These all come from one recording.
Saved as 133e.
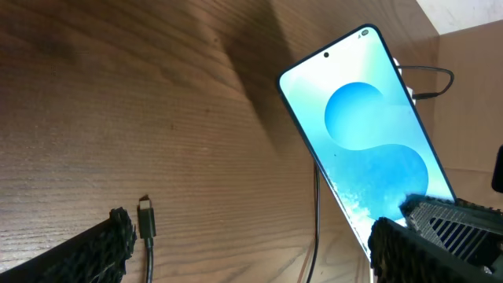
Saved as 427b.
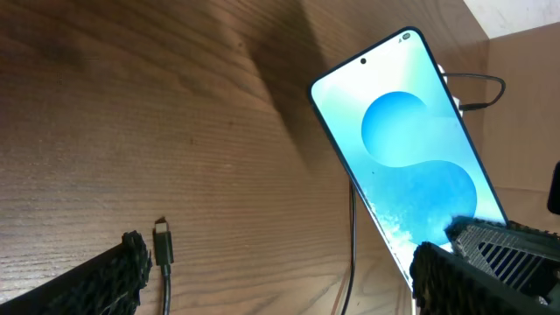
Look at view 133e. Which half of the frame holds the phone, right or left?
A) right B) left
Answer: A
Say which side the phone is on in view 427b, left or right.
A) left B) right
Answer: B
